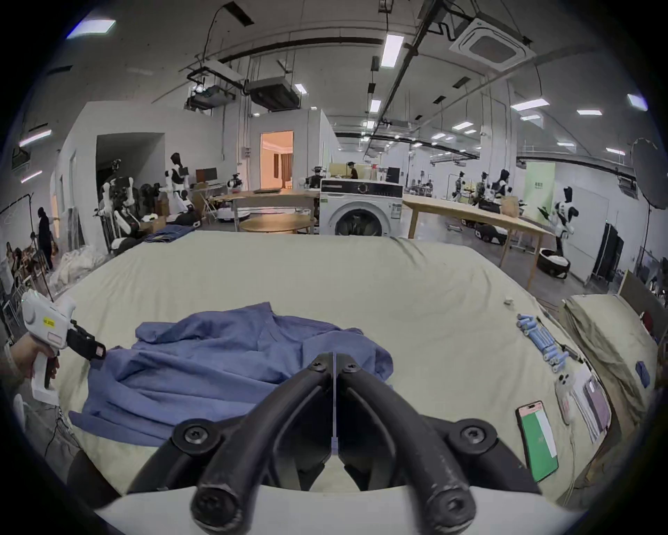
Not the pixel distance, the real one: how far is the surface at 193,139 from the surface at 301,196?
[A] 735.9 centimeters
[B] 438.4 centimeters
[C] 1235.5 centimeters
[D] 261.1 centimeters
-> [B]
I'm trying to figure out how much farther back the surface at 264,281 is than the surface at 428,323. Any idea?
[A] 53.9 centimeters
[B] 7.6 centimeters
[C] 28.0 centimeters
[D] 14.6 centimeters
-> [D]
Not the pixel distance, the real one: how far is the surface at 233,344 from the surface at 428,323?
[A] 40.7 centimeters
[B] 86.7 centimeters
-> [A]
